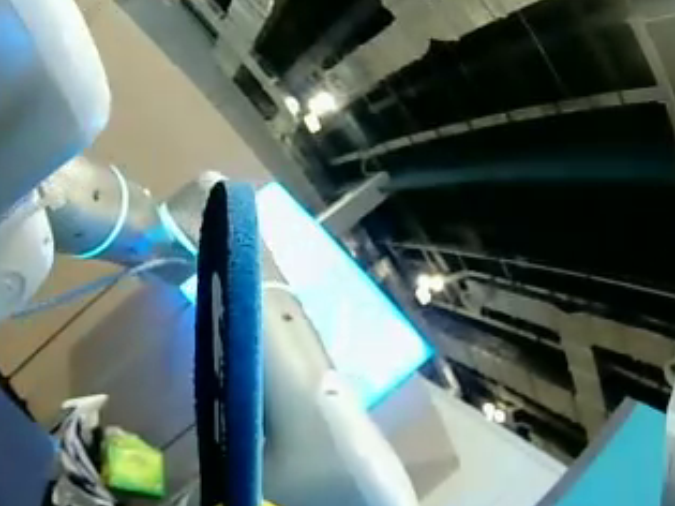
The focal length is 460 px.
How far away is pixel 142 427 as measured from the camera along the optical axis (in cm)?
194.8

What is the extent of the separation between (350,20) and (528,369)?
511.5cm

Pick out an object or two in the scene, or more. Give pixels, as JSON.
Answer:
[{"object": "insole", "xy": [230, 344]}]

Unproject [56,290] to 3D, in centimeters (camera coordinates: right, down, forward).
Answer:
(-135.8, 14.5, 190.5)

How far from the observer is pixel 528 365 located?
5.953m

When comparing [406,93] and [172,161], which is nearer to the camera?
[172,161]

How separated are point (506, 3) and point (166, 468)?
437.1cm

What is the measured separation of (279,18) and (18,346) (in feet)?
18.141

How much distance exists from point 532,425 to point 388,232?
3.764 metres

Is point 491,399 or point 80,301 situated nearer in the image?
point 80,301

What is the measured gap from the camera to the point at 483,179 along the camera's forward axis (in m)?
5.118

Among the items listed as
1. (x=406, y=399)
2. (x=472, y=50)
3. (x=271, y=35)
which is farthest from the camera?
(x=271, y=35)

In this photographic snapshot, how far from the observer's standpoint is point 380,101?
573.6 cm

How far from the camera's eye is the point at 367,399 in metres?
1.690

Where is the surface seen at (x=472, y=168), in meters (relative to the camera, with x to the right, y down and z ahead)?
(1.619, -1.033, 5.193)

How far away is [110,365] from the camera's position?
1951 millimetres

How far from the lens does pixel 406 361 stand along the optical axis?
173.8 cm

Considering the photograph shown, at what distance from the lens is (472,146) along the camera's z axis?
5.107 meters
